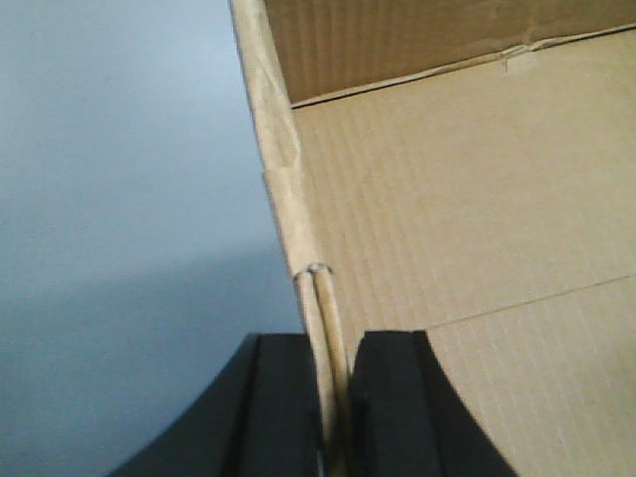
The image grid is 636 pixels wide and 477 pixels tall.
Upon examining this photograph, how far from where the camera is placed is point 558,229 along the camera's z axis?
1.017 feet

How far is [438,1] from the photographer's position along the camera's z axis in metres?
0.280

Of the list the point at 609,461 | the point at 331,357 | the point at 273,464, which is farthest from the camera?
the point at 609,461

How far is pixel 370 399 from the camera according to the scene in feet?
0.286

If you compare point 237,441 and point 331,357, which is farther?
point 331,357

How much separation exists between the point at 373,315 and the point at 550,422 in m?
0.096

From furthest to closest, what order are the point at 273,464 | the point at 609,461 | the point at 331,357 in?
the point at 609,461, the point at 331,357, the point at 273,464

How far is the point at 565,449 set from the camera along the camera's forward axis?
27.6cm

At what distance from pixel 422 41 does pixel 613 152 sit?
12.6 centimetres

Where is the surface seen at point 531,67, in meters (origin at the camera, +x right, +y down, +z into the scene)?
(0.127, -0.101, 0.340)

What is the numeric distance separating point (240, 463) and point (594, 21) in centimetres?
34.3

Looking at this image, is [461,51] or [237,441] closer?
[237,441]

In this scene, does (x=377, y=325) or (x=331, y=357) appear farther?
(x=377, y=325)

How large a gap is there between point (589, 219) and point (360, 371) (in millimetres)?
260

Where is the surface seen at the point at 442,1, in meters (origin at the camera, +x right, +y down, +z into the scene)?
(0.061, -0.117, 0.281)

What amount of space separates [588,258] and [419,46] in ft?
0.469

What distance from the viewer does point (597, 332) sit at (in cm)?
29.3

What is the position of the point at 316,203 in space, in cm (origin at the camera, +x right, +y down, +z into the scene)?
(-0.1, -1.9, 31.1)

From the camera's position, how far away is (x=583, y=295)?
299 mm

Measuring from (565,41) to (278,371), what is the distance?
0.325 meters

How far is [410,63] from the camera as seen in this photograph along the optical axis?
1.053ft

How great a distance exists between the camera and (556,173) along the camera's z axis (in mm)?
320

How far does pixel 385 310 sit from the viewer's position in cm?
29.1
